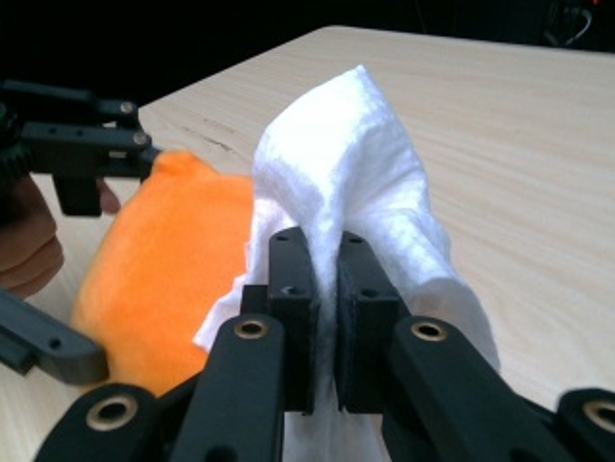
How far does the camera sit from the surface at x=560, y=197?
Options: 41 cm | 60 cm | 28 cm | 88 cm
28 cm
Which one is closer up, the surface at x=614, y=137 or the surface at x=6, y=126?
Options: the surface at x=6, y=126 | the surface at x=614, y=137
the surface at x=6, y=126
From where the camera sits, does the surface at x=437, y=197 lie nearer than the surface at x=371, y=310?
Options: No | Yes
No
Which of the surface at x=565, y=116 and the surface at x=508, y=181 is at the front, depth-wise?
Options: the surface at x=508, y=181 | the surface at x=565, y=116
the surface at x=508, y=181
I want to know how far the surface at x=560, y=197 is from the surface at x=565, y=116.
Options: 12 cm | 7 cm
12 cm
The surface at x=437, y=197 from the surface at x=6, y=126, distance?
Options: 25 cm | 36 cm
25 cm
